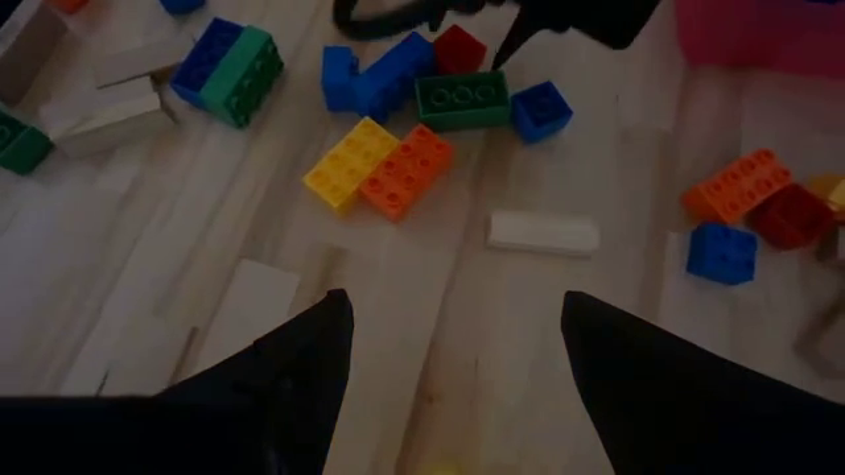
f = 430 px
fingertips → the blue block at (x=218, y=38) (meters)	0.300
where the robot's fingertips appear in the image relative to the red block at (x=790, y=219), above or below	below
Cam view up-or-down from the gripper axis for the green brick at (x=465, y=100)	up
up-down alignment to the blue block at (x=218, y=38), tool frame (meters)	up 0.088
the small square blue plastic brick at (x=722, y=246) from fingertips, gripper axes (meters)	right 0.183 / down 0.042 / forward 0.162
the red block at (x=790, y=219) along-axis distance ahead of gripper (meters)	0.175
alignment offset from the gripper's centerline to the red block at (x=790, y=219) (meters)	right 0.233 / down 0.028
